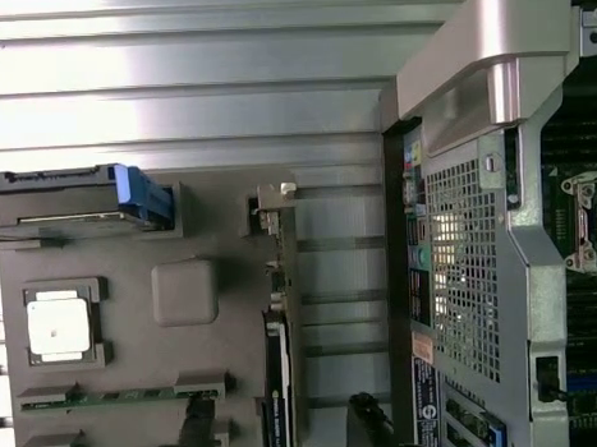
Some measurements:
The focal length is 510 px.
[request] Guess how far the spot at pixel (137, 287) is from the lens.
[reply] From the lens, the spot at pixel (137, 287) is about 35.8 centimetres away.
[request] Taking depth into account, what's the distance between the spot at pixel (441, 312) and the spot at pixel (578, 318)?
[reply] The straight-line distance between the spot at pixel (441, 312) and the spot at pixel (578, 318) is 13.5 centimetres.
[request] Work out how far the spot at pixel (441, 312) is from the camera's viewpoint.
[reply] The distance from the camera to the spot at pixel (441, 312) is 31.2 centimetres.
[request] camera to the spot at pixel (196, 142) distance pls
[reply] The distance between the lens and the spot at pixel (196, 142) is 37.3 centimetres.
[request] What's the spatial distance between the spot at pixel (295, 130) and the spot at pixel (196, 142)?
[reply] The straight-line distance between the spot at pixel (295, 130) and the spot at pixel (196, 142) is 7.4 centimetres.
[request] Is the separation between the spot at pixel (587, 275) and the camera under 18 centimetres? Reply YES or NO.
[reply] NO.
[request] Give me the depth of the spot at pixel (243, 445).
[reply] The z-distance from the camera to the spot at pixel (243, 445) is 36.2 centimetres.
[request] depth from camera for the spot at pixel (295, 130)
[reply] From the look of it, the spot at pixel (295, 130) is 38.1 centimetres from the camera.
